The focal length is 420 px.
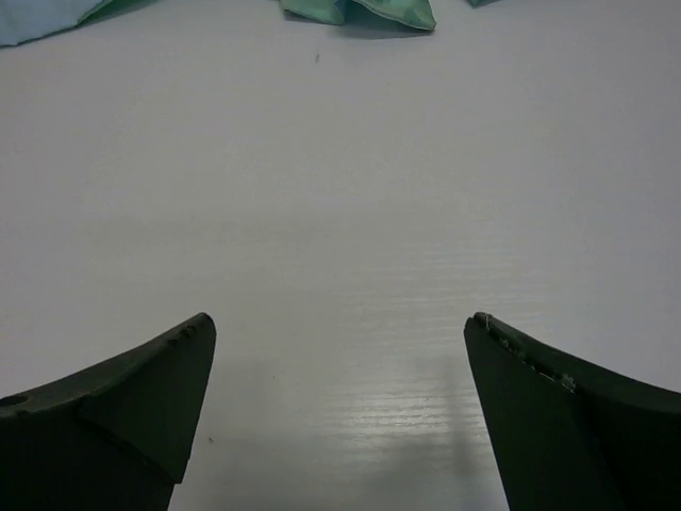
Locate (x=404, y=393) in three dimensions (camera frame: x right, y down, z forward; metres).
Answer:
(0.026, 0.060, 0.185)

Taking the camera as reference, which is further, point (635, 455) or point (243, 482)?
point (243, 482)

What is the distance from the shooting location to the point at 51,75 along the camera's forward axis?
31.0cm

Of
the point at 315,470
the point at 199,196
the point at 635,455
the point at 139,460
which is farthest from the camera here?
the point at 199,196

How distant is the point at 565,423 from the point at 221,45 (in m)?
0.319

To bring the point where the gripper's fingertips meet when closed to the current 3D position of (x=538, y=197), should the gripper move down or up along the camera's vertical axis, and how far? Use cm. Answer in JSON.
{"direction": "up", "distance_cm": 5.5}

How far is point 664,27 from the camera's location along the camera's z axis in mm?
265

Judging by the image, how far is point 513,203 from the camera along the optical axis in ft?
0.720

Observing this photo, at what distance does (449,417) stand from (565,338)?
64mm

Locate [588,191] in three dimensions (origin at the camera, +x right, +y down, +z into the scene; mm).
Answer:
(128, -35, 218)

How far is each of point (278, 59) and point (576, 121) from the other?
196mm

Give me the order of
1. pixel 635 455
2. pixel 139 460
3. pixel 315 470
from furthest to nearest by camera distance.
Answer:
pixel 315 470 → pixel 139 460 → pixel 635 455

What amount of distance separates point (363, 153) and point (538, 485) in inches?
7.42

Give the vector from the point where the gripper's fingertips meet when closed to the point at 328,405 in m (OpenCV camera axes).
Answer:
(-0.006, 0.042, 0.038)

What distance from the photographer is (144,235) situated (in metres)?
0.235

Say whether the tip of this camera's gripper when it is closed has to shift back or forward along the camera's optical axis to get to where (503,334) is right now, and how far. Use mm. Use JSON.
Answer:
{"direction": "back", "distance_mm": 30}

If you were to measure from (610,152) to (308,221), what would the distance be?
6.69 inches

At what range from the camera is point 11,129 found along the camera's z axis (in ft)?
0.944

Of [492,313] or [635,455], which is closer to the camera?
[635,455]

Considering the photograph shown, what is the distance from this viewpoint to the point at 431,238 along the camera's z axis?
0.215 metres

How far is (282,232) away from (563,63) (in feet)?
0.672

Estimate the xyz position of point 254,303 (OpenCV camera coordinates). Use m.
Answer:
(-0.045, 0.023, 0.210)

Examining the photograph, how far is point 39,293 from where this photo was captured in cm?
22.8

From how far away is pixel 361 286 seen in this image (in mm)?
207

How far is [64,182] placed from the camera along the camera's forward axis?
26.1 centimetres

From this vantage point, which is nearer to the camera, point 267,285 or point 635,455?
point 635,455

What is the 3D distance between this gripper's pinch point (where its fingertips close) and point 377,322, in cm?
5.4
